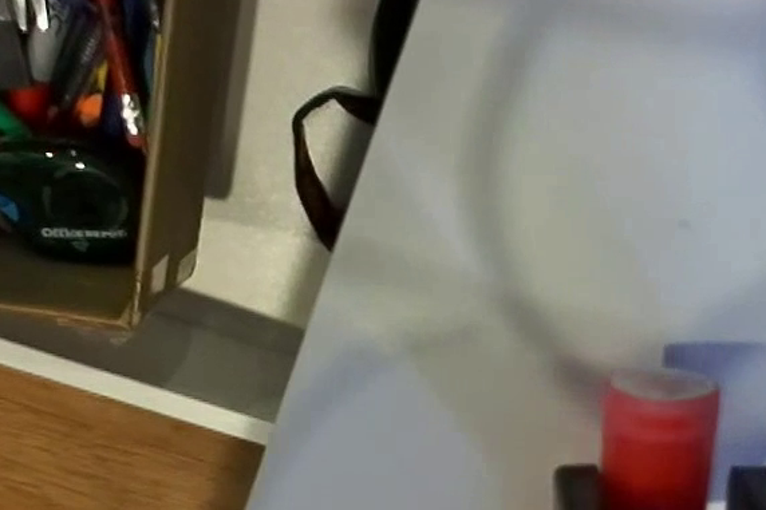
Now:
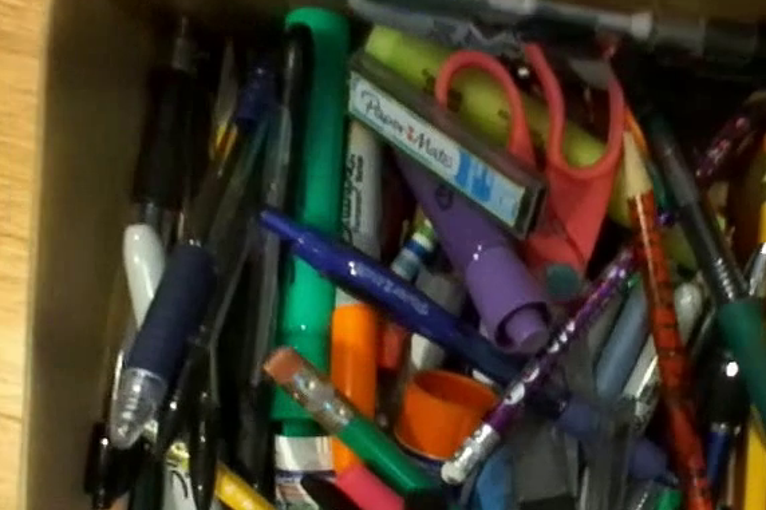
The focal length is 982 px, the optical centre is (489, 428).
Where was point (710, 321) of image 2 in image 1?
out of view
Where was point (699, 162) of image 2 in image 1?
out of view
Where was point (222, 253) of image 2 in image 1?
out of view
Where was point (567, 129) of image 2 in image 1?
out of view
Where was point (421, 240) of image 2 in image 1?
out of view
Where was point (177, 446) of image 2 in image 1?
out of view
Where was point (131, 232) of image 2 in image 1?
out of view
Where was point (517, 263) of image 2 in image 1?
out of view
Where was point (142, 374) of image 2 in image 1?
out of view
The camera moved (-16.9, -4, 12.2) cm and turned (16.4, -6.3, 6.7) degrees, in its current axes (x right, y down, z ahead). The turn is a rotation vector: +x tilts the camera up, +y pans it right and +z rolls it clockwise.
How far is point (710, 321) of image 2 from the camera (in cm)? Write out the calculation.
Match in image 1: out of view, so can't triangulate
Depth: about 27.8 cm
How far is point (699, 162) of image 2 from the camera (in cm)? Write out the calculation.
Match in image 1: out of view, so can't triangulate
Depth: about 28.3 cm
